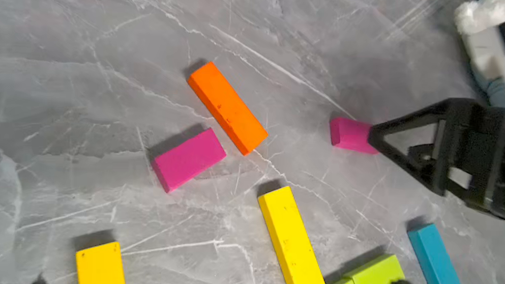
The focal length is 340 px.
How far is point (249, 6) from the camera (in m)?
0.408
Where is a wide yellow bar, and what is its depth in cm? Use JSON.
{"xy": [278, 205], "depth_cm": 30.8}
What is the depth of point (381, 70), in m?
0.454
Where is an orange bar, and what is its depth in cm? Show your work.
Pixel: (213, 90)
Endpoints: (198, 69), (256, 146)
Span in pixels = √((256 − 198)² + (146 − 69)²) = 96 px
Actual span ≈ 8.9 cm
Distance = focal length × actual span ÷ span in pixels = 340 × 8.9 ÷ 96 = 31.5 cm
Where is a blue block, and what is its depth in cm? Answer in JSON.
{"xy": [427, 240], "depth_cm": 35.6}
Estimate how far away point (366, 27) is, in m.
0.478
